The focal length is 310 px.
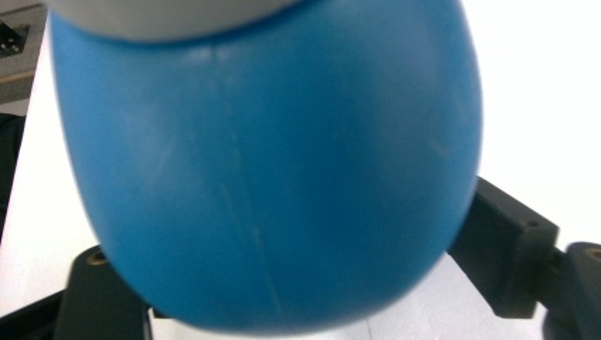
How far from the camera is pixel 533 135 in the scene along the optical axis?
0.636ft

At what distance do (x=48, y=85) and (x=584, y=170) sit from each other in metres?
0.42

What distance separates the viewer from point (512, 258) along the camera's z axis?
0.07m

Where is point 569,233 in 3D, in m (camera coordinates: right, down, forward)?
(0.148, 0.035, 0.168)

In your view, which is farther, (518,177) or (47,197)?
(47,197)

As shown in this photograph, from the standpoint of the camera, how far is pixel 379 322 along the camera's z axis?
0.16 meters

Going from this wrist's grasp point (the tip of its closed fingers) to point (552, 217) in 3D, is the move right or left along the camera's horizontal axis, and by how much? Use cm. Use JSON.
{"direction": "right", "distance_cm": 13.4}

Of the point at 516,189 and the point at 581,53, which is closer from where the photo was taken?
the point at 516,189

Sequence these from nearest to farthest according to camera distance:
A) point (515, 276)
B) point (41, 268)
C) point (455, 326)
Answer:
point (515, 276) → point (455, 326) → point (41, 268)

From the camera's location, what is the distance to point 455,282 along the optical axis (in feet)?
0.55

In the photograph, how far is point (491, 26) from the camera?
234 millimetres

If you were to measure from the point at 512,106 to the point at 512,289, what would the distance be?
0.17 meters

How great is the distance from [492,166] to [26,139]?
1.174 feet

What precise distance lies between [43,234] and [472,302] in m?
0.28

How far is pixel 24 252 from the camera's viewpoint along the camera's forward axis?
214mm

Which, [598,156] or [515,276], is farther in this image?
[598,156]

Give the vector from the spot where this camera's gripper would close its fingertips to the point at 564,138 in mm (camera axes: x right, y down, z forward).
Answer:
(156, -26, 78)

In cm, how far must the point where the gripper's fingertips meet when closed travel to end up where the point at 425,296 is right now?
10.2

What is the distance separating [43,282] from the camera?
202mm

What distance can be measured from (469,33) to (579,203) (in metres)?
0.13

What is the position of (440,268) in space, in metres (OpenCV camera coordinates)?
(0.078, 0.055, 0.171)

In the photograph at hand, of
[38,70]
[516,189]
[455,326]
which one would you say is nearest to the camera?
[455,326]

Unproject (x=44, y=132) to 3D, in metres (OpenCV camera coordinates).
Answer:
(-0.215, -0.031, 0.258)

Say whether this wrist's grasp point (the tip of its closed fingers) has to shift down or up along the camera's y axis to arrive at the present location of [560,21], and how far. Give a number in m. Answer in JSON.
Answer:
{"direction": "up", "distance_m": 0.116}

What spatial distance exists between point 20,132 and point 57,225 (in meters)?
0.25

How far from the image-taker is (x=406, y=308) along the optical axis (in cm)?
16.5

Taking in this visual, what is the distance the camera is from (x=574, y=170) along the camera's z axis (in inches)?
7.14
